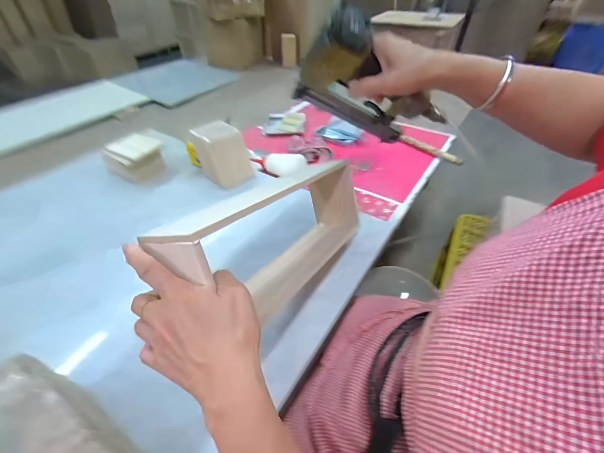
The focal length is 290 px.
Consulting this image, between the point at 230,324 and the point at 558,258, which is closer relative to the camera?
the point at 558,258

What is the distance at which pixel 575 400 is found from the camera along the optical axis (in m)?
0.149

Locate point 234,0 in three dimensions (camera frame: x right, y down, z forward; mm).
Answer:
(-281, -942, 1218)

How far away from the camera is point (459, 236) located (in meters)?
1.113

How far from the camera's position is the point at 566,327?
169mm

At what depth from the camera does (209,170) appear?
691mm

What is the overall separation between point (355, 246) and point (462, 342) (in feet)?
1.152

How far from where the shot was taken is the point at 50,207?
599 millimetres

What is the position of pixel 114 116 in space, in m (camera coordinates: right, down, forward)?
(-0.643, -0.376, 1.000)

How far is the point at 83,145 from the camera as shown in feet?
3.150

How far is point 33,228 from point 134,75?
0.865 meters

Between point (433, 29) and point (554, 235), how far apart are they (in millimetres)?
1294

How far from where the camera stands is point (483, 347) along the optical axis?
0.195m

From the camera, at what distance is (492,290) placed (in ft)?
0.682

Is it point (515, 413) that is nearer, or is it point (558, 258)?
point (515, 413)

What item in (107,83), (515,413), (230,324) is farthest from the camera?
(107,83)

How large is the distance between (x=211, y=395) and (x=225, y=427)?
0.023m

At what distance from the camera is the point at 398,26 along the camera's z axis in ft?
3.926

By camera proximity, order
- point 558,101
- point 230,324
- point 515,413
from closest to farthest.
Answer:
point 515,413
point 230,324
point 558,101

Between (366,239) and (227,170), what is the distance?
355 mm

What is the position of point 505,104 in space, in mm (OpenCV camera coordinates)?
(252, -152, 363)

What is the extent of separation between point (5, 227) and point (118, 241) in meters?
0.221

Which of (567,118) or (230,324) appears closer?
(230,324)
